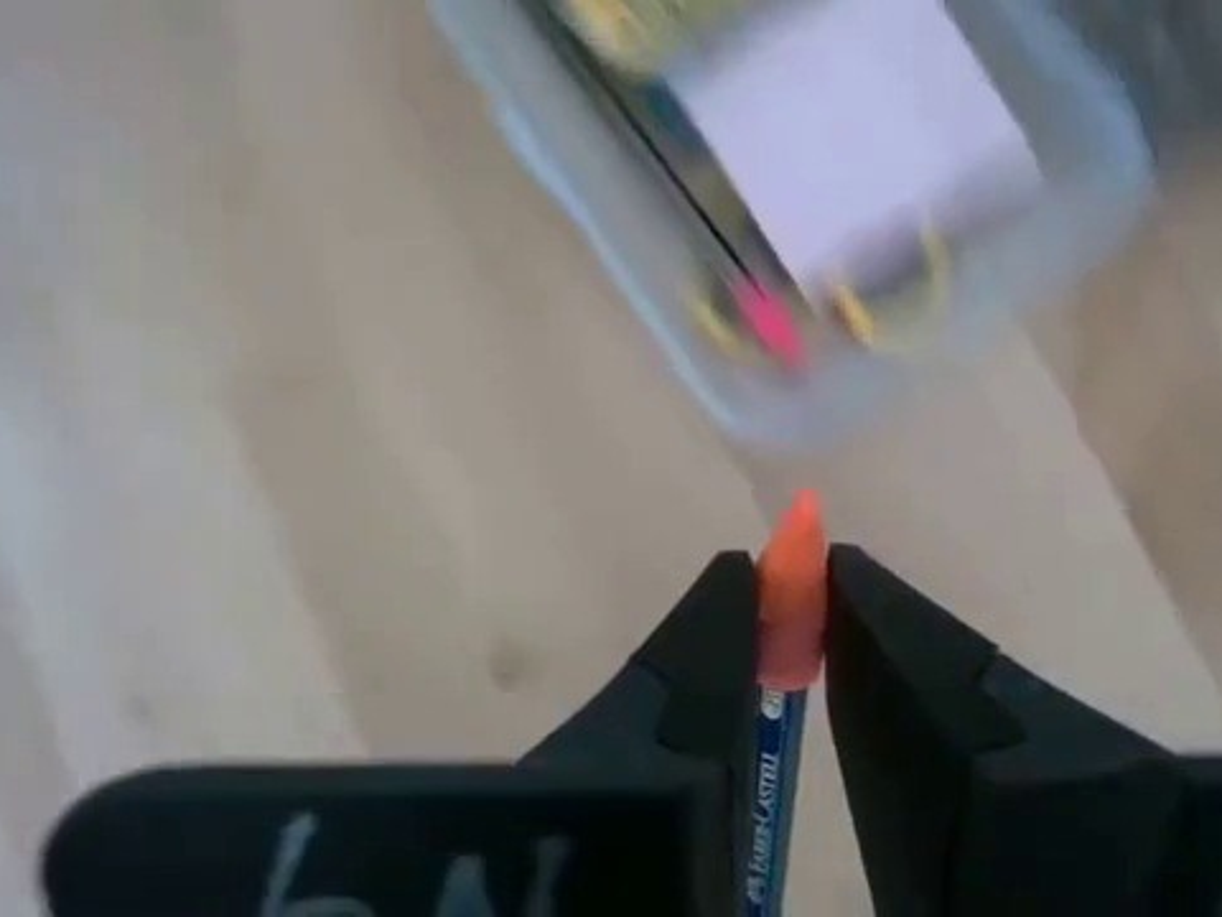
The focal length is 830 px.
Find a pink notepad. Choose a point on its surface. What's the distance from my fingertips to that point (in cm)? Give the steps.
Where the fingertips would meet: pixel (783, 598), depth ≈ 10.9 cm
Pink notepad: pixel (843, 103), depth ≈ 23.3 cm
Ahead = object depth − fingertip depth = 23.3 − 10.9 = 12.4 cm
Right of the fingertips ≈ 2.9 cm
Down from the fingertips ≈ -11.9 cm
Distance = √(ahead² + right² + down²) = √(12.4² + 2.9² + (-11.9)²) = 17.4 cm
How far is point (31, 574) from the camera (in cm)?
27.3
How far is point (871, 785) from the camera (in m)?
0.083
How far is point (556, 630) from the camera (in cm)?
25.1
